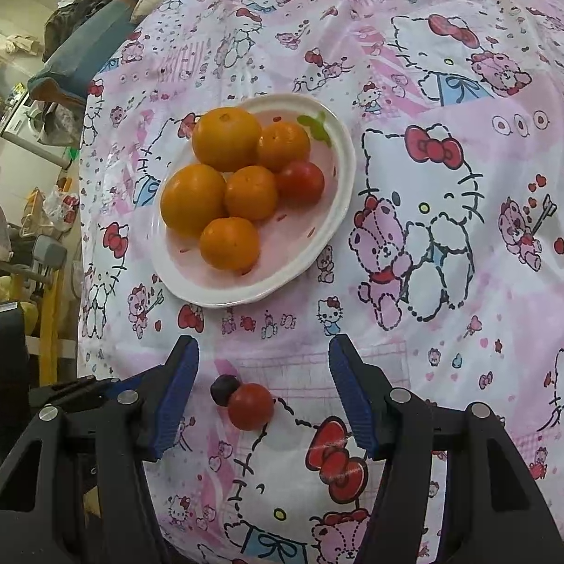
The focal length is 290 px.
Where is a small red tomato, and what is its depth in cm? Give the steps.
Location: (301, 182)
Opposite edges: (300, 161), (300, 204)
Apparent span = 204 - 161 = 43 px
True span ≈ 3.0 cm
Depth = focal length * true span / apparent span = 290 * 3.0 / 43 = 20.2 cm
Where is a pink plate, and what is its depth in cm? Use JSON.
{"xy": [296, 234], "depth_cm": 20.5}
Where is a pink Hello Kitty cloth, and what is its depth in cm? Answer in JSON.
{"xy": [482, 268], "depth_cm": 13.4}
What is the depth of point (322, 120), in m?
0.20
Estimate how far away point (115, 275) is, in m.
0.28
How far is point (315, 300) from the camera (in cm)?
18.1
